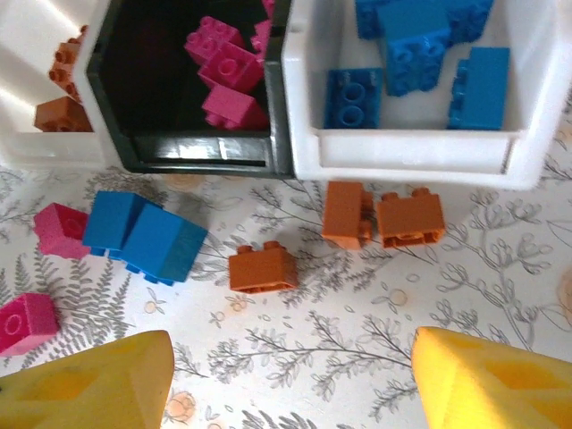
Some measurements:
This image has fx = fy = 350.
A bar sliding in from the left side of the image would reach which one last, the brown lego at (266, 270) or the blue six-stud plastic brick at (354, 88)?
the blue six-stud plastic brick
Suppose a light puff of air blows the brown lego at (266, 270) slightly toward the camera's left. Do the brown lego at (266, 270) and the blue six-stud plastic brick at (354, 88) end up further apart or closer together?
further apart
